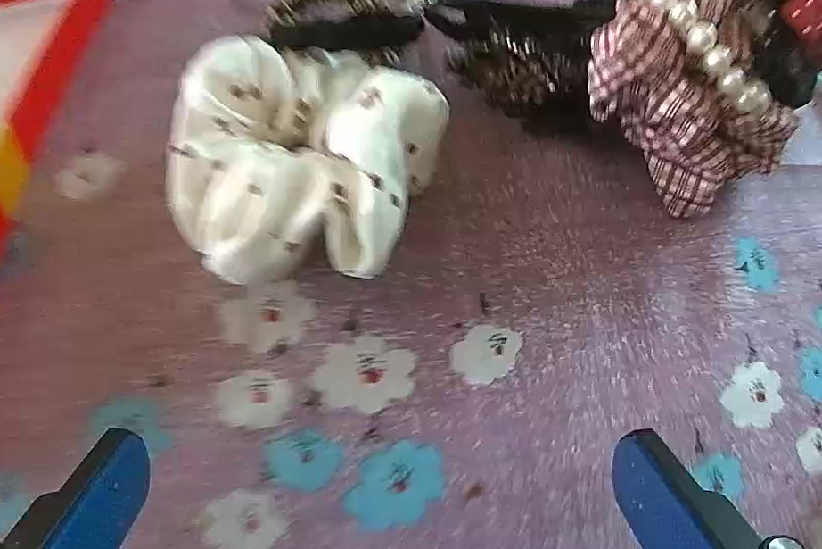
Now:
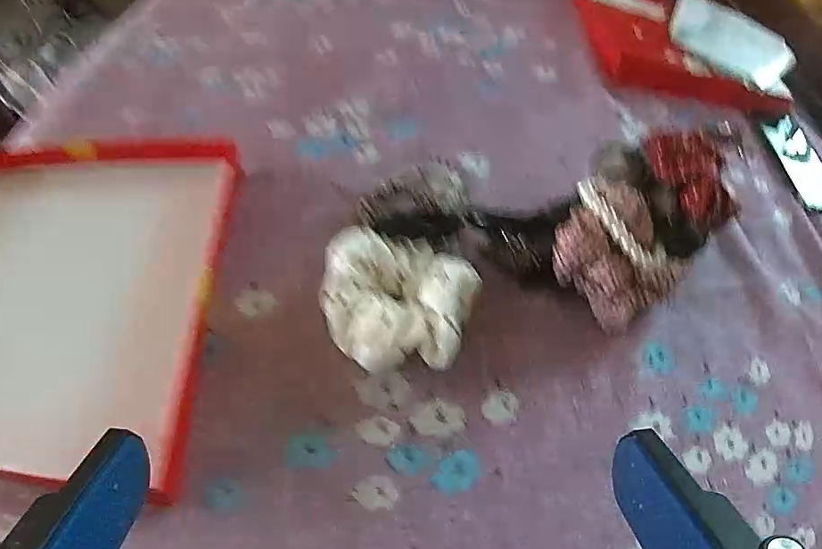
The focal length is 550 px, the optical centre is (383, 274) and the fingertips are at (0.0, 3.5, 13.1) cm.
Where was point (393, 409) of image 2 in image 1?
[282, 355]
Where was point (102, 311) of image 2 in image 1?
out of view
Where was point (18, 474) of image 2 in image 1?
out of view
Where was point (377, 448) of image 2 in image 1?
[247, 434]
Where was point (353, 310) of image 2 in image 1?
[213, 173]
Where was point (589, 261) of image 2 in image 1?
[649, 87]
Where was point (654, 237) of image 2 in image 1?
[751, 61]
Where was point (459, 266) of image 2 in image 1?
[409, 84]
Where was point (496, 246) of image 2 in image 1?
[481, 59]
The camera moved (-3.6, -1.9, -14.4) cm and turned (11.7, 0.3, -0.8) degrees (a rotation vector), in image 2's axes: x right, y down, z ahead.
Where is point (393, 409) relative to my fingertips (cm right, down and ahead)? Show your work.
Match in image 1: (282, 355)
Lens distortion: small
With the camera's turn undone = (282, 355) rotated by (-11.7, -0.3, 0.8) degrees = (272, 474)
Parallax in x = 272 - 393 = -121 px
Pixels from centre = 272 - 383 = -111 px
Depth = (focal length · move right - pixels from centre · move ahead) / parallax = (550 · (-3.6) - (-111) · (-14.4)) / (-121) = (-1980 - 1598.4) / (-121) = -3578.4 / (-121) = 29.6 cm
Right of the camera = (x - centre x) · depth / focal length = (393 - 383) · 29.6 / 550 = 0.5 cm
Down from the camera = (y - centre y) · depth / focal length = (409 - 274) · 29.6 / 550 = 7.3 cm
Offset = (right, down, depth) - fingertips = (0.5, 7.3, 29.6) - (0.0, 3.5, 13.1) = (0.5, 3.8, 16.5) cm
Is that point where the fingertips would close? no
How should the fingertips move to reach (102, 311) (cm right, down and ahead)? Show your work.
Match in image 1: out of view, so can't triangulate
Depth by eye ≈ 31.5 cm
Right of the camera ≈ -17.8 cm
Down from the camera ≈ 2.3 cm
Offset = (right, down, depth) - fingertips = (-17.8, 2.3, 31.5) - (0.0, 3.5, 13.1) = (-17.8, -1.2, 18.4) cm
Is that point where the fingertips would close? no
